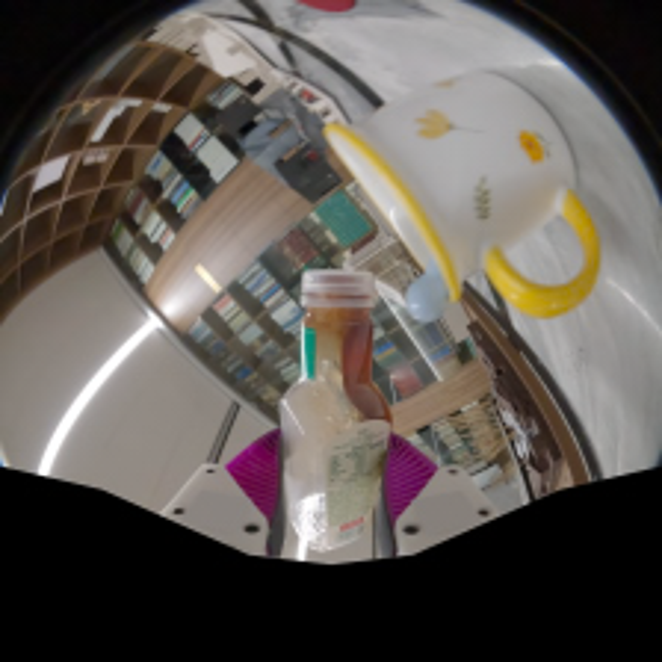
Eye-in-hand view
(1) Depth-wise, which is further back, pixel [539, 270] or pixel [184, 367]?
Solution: Pixel [184, 367], I'd say.
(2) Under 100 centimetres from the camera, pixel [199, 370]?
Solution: No.
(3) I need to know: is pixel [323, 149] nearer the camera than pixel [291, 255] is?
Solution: Yes.
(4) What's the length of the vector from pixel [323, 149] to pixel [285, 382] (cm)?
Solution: Around 274 centimetres.
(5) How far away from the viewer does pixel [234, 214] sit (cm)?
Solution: Looks like 202 centimetres.
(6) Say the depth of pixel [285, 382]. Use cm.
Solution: I'd say 296 centimetres.
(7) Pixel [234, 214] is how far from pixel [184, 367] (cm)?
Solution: The distance is about 189 centimetres.
